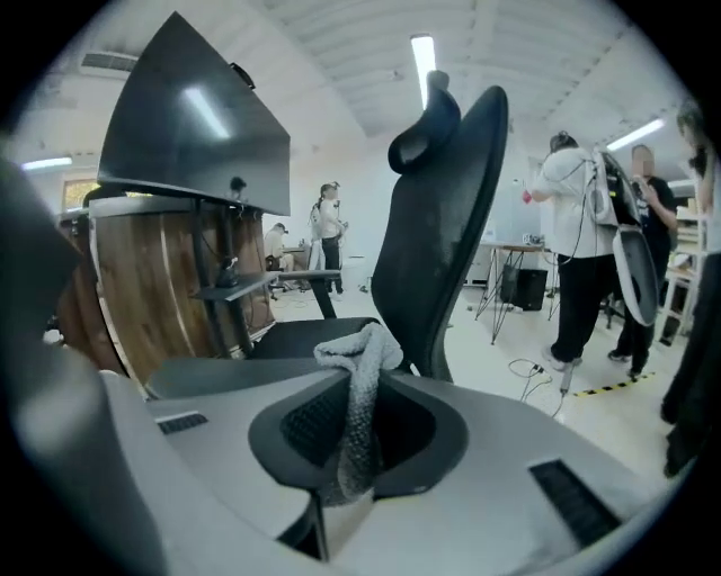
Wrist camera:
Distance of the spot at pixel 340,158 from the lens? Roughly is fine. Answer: ~268 centimeters
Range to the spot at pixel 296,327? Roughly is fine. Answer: ~63 centimeters
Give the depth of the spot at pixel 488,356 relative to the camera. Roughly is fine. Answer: ~97 centimeters
